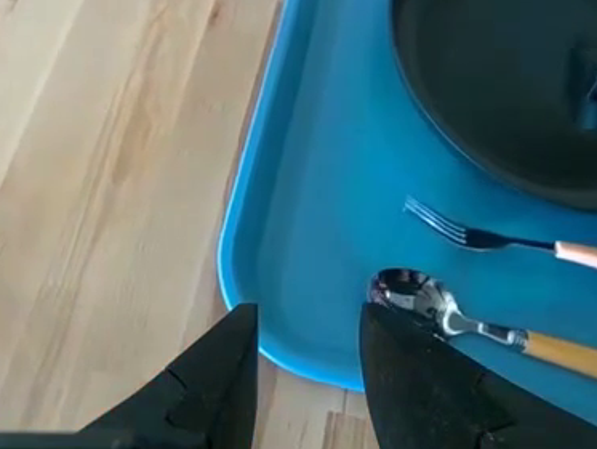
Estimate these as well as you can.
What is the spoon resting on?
The spoon is resting on the tray.
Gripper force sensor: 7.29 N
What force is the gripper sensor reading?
7.29 N
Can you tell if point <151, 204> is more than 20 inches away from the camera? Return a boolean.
false
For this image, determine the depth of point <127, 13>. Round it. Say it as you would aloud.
fourteen inches
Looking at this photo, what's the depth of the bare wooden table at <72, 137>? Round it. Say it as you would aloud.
thirteen inches
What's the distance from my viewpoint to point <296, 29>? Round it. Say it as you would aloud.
fourteen inches
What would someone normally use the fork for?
A fork is normally used for picking up food and eating it.
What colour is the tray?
The tray is blue.
